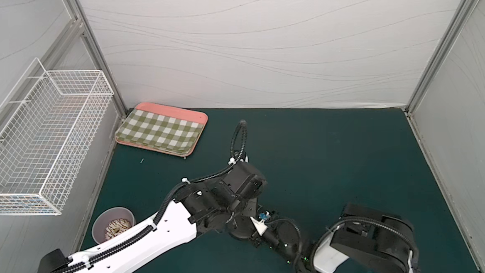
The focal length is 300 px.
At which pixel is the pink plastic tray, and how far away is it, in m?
(161, 110), 1.232 m
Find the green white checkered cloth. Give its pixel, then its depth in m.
(151, 130), 1.162 m
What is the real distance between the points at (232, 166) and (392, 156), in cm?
73.5
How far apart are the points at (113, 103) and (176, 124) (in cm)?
26.9
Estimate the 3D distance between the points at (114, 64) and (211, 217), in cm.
82.7
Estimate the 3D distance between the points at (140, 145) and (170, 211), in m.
0.682
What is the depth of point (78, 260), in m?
0.426
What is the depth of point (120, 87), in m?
1.184
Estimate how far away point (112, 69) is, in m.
1.115
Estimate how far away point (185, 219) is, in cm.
49.4
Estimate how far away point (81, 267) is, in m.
0.413
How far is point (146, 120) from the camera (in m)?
1.198
